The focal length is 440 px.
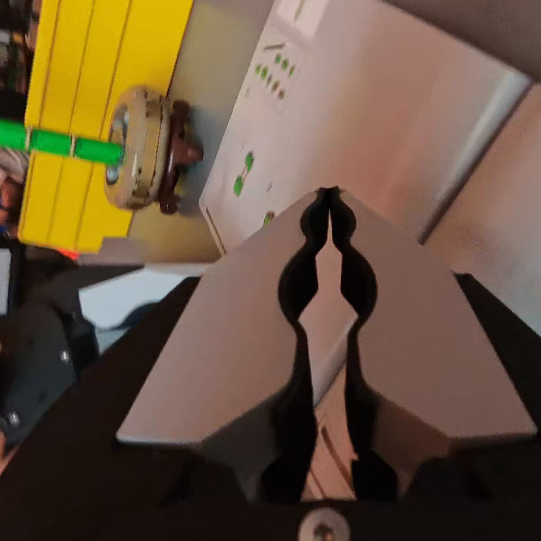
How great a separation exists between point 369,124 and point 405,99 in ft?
0.070

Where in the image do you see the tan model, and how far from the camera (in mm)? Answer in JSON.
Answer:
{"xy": [140, 148], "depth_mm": 322}

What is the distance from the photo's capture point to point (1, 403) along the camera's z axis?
10.63 inches

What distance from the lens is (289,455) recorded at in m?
0.203

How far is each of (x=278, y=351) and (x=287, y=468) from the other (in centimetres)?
14.4

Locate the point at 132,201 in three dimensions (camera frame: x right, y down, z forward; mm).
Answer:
(-99, -53, 343)

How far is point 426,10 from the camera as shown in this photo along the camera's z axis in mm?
156

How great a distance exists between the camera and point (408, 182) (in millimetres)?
158

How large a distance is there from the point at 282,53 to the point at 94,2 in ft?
0.685

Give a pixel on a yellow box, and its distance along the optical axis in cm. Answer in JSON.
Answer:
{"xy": [97, 103], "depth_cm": 41.6}

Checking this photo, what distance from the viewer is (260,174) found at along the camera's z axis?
0.857 ft

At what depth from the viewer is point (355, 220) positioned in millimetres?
113

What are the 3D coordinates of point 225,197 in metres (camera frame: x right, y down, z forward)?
(-0.028, -0.051, 0.305)

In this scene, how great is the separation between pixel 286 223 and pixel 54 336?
7.71 inches

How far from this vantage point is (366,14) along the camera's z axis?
182 mm

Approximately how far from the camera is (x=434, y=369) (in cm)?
7.3
